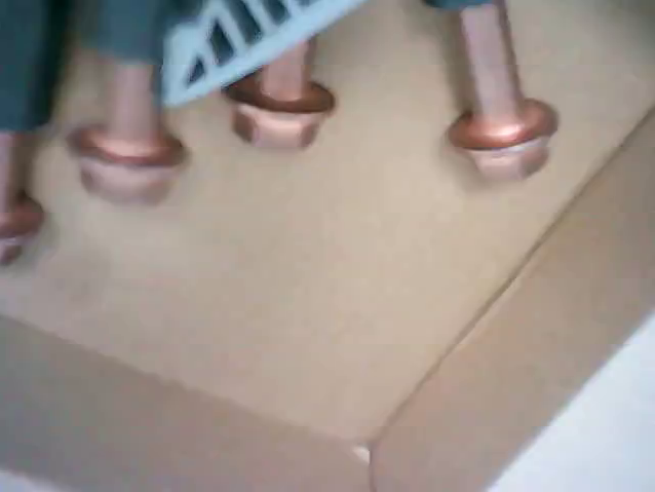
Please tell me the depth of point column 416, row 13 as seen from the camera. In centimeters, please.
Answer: 9 centimeters.
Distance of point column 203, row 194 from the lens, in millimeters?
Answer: 110 millimeters.
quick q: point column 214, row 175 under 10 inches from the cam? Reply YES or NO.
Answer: YES.
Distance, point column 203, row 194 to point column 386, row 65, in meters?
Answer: 0.05 meters.
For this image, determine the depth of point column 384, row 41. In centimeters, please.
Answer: 9 centimeters.
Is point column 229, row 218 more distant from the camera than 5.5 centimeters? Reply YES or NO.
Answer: YES.
